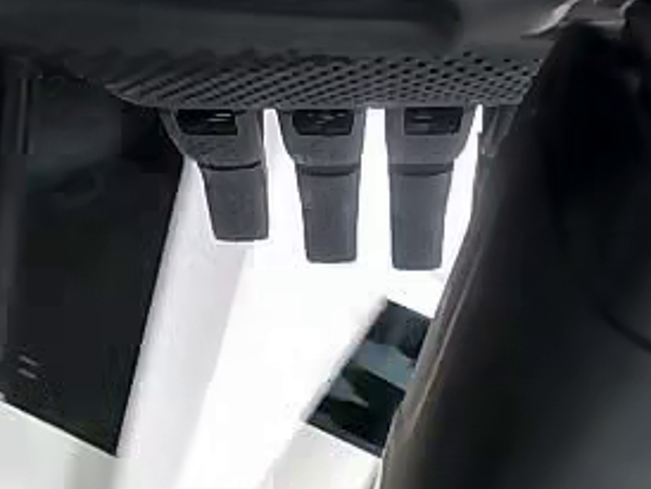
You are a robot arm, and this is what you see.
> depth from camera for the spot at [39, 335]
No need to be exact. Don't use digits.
Four hundred fifty-eight millimetres
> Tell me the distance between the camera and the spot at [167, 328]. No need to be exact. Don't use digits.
Three hundred eighty-seven millimetres
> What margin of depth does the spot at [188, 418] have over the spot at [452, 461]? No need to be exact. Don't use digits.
Three hundred thirty-seven millimetres
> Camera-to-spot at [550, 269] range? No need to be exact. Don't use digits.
Sixty millimetres
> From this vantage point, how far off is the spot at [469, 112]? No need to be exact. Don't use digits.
One hundred thirty millimetres
